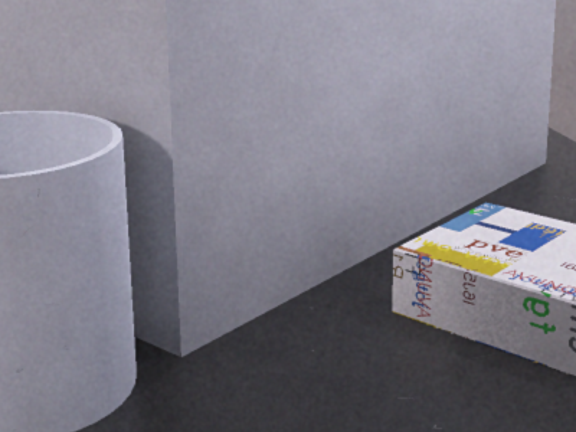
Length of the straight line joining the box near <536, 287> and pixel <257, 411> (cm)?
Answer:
11.0
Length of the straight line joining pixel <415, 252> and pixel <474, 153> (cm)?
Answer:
14.3
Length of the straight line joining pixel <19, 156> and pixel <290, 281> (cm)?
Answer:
12.6
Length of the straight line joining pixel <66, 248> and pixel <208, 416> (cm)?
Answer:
7.8
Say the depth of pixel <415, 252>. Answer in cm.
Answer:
41.0
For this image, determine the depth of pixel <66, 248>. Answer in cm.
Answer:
31.9
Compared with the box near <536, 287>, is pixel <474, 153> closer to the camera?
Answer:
no
